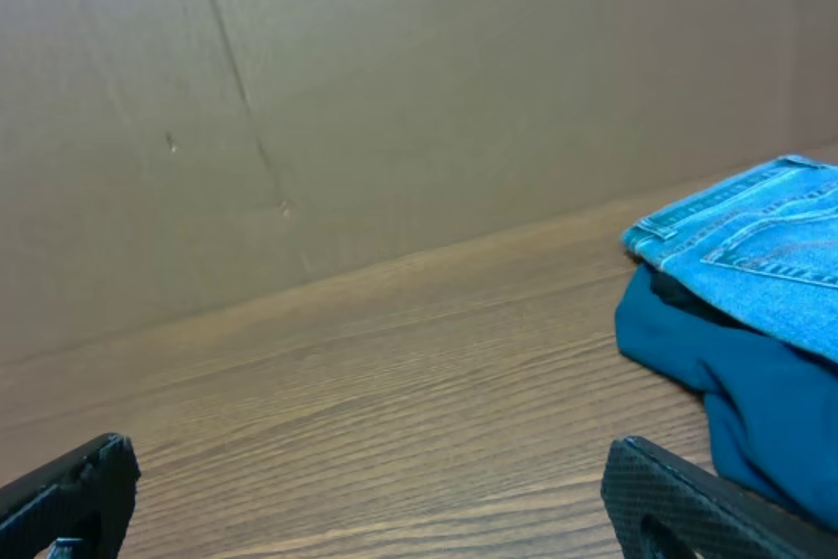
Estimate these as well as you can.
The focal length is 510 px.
sideways offset the bright denim garment at (776,233) vs gripper
Use inches.
Right 11.7 inches.
The bright denim garment at (776,233) — how far ahead of the fingertips along the approach axis (inches)?
10.9 inches.
